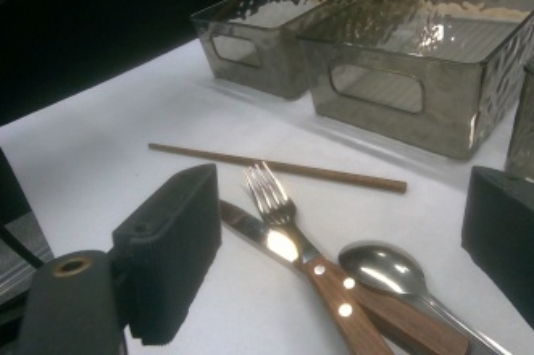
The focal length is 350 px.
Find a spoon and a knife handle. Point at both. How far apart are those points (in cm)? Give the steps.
Spoon: pixel (381, 267), depth ~ 19.9 cm
Knife handle: pixel (325, 273), depth ~ 18.3 cm
Gap across the image ~ 3.3 cm
Depth gap = 19.9 - 18.3 = 1.6 cm
Total distance = sqrt(gap across the image**2 + depth gap**2) = sqrt(3.3**2 + 1.6**2) = 3.7 cm
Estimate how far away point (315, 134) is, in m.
0.311
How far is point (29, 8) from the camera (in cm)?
84.5
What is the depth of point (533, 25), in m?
0.245
